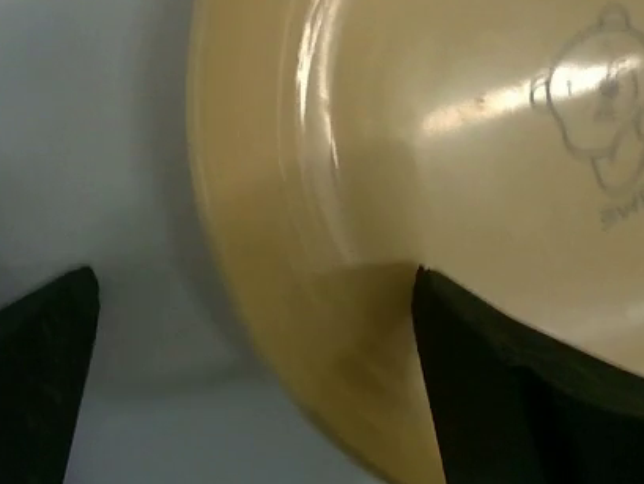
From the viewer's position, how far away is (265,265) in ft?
0.446

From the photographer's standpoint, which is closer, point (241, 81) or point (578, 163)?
point (241, 81)

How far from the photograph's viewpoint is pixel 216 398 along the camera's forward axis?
15.8cm

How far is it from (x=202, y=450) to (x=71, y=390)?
0.045 m

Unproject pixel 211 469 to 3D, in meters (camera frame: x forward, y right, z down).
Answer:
(0.162, -0.029, 0.059)

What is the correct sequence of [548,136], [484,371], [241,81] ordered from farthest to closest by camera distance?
[548,136] > [241,81] > [484,371]

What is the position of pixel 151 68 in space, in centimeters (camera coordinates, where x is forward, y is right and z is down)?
(13.9, -4.0, -4.0)

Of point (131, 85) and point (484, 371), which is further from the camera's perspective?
point (131, 85)

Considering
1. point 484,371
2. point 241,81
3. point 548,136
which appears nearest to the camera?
point 484,371

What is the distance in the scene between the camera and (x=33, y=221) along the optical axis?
0.472ft

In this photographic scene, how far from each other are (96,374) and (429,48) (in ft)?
0.371

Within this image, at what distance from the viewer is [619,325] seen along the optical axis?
0.535 feet

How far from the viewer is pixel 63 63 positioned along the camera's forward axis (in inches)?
5.38

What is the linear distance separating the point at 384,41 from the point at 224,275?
0.063m

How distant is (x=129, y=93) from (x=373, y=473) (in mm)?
103

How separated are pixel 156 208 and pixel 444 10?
81 millimetres

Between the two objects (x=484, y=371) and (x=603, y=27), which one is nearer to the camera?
(x=484, y=371)

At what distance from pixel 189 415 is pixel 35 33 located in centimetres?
10.0

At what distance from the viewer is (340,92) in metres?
0.139

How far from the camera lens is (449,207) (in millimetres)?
151

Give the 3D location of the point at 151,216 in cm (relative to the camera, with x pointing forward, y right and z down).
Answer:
(14.6, -4.1, -0.6)

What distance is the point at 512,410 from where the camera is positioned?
88 millimetres

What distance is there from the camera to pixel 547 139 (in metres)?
0.150
